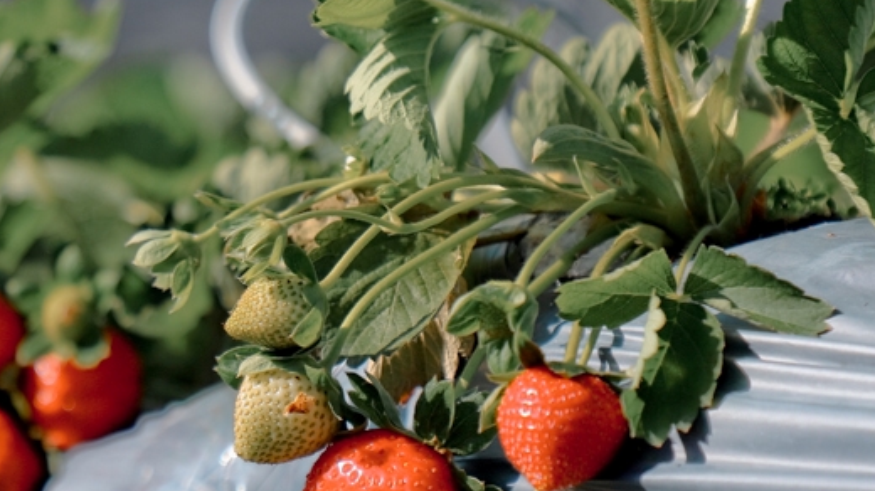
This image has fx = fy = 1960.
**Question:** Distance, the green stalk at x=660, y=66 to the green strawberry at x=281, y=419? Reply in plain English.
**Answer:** 12.8 centimeters

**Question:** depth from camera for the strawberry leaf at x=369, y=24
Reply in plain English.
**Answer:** Depth: 46.0 centimeters.

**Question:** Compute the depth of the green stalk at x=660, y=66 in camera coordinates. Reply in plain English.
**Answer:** That's 47.7 centimeters.

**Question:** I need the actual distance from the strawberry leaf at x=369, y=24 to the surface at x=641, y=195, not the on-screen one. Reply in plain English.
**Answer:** Looks like 9.1 centimeters.

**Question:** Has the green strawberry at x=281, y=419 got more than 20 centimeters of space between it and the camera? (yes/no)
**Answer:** Yes.

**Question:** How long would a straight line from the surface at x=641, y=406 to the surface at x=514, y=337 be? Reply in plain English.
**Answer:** About 3.3 centimeters, straight-line.

